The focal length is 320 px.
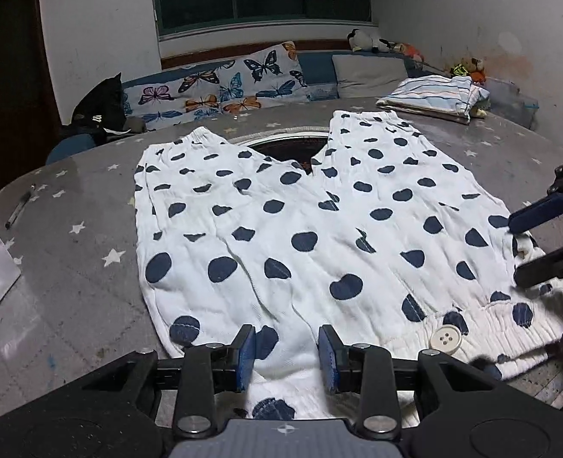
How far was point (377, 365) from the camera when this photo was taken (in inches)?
3.33

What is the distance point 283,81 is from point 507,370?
1.92 metres

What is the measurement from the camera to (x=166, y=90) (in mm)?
1610

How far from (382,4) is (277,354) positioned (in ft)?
10.22

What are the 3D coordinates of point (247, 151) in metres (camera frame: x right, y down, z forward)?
(-0.043, -0.098, 0.396)

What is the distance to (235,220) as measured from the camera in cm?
24.5

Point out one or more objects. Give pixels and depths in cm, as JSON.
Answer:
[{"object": "butterfly-print sofa", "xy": [224, 87], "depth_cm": 169.8}, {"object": "folded striped cloth", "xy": [434, 96], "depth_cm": 55.4}]

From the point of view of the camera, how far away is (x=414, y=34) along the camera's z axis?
6.780ft

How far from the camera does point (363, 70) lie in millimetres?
1898

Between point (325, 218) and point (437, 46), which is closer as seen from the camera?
point (325, 218)

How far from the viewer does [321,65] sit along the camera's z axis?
74.46 inches

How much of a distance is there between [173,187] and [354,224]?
0.20m

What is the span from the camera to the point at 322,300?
167 millimetres

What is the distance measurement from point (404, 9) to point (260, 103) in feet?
5.27

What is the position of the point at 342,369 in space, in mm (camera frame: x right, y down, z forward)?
(20, 45, 93)

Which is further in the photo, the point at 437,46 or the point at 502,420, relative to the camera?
the point at 437,46

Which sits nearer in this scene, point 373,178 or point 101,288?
point 101,288

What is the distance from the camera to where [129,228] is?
0.898 feet
